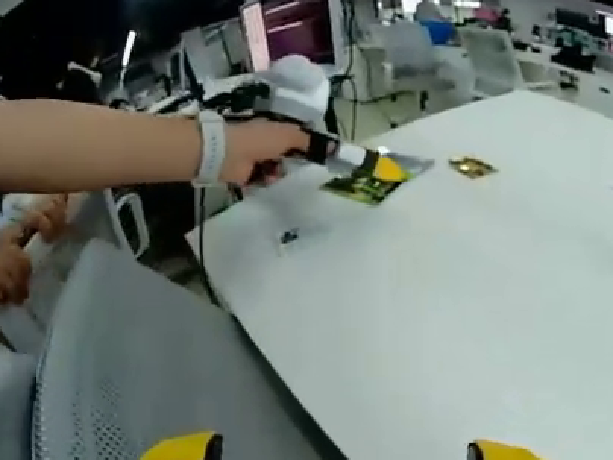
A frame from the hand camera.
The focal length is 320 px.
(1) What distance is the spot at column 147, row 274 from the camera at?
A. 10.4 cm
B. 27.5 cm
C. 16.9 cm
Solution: B
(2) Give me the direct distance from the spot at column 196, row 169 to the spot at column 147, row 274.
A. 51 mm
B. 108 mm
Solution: B
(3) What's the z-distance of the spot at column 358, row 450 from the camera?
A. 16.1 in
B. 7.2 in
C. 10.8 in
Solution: B
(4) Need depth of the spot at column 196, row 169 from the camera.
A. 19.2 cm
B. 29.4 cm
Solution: B
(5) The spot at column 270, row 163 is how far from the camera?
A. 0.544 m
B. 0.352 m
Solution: B
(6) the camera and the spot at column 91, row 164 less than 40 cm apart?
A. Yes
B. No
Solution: A
